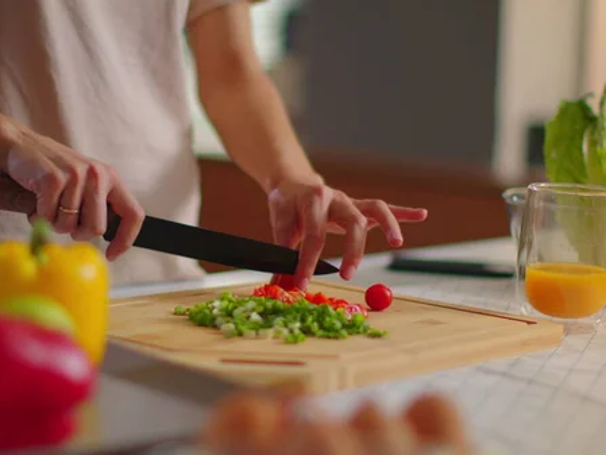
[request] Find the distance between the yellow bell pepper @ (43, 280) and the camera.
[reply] 0.96 m
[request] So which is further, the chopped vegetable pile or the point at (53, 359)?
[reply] the chopped vegetable pile
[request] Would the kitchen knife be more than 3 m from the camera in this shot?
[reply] no
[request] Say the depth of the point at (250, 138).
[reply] 1.63 m
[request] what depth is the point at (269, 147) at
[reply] 1.59 m
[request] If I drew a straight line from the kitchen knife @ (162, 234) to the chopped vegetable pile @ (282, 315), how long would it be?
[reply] 0.14 m
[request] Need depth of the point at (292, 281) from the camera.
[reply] 1.39 m
